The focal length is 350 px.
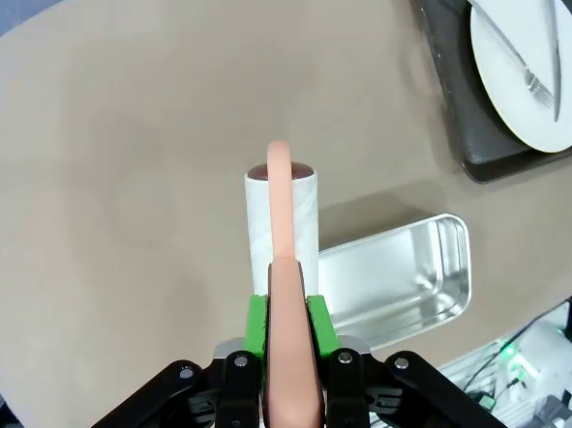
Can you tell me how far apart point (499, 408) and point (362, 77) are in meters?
0.86

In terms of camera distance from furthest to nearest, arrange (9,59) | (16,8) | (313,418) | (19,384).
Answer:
1. (16,8)
2. (19,384)
3. (9,59)
4. (313,418)

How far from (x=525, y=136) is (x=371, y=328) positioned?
0.31m

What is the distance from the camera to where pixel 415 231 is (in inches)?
15.50

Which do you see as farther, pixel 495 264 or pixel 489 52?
pixel 495 264

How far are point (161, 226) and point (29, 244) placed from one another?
0.18m

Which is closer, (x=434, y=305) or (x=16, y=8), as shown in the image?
(x=434, y=305)

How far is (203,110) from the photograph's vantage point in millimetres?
346

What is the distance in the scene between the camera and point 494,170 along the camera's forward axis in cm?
37.6

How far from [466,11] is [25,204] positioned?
582 mm

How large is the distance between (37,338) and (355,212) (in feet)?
1.45

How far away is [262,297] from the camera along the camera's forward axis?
14.5 cm

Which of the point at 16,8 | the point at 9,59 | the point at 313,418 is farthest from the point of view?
the point at 16,8

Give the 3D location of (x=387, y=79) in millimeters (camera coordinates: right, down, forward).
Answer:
(113, -150, 362)

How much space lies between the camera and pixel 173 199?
358 mm

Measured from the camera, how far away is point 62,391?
0.38 meters

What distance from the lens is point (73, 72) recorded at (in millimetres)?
318

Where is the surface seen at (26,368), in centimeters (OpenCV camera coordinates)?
(-37.3, 22.0, 37.1)

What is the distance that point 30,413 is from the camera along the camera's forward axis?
0.39 meters

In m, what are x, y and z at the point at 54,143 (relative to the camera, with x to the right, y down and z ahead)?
(-0.258, -0.081, 0.329)

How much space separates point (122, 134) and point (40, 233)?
158mm

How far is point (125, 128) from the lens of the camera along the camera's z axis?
1.109ft
